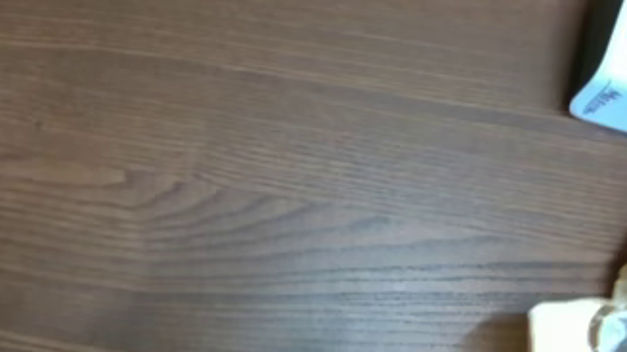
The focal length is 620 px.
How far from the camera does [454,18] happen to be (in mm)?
491

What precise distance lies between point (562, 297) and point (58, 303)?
13.76 inches

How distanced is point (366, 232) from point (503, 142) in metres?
0.123

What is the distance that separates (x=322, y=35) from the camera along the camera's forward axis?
47.9 centimetres

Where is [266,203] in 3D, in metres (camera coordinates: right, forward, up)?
(-0.034, 0.439, -0.020)

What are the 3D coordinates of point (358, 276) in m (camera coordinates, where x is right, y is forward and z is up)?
(0.031, 0.430, -0.070)

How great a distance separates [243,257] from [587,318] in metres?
0.230

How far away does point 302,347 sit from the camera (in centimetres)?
41.3

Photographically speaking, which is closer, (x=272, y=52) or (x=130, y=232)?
(x=130, y=232)

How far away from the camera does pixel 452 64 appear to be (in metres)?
0.480

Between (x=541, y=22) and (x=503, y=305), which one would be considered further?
(x=541, y=22)

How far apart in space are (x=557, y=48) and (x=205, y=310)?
1.076ft

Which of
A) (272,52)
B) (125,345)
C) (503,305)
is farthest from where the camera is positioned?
(272,52)

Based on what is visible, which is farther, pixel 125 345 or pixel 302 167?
pixel 302 167

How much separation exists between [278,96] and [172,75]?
0.079 metres

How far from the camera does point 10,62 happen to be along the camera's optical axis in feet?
1.488

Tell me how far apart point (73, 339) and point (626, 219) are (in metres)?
0.398

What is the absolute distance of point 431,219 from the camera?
44.5 centimetres

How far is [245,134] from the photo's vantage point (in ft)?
1.484

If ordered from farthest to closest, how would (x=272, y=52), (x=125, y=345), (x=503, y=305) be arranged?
1. (x=272, y=52)
2. (x=503, y=305)
3. (x=125, y=345)

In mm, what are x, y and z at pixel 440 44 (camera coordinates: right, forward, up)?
(95, 484, 97)

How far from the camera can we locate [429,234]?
44.2 centimetres

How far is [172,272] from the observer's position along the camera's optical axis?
1.379ft
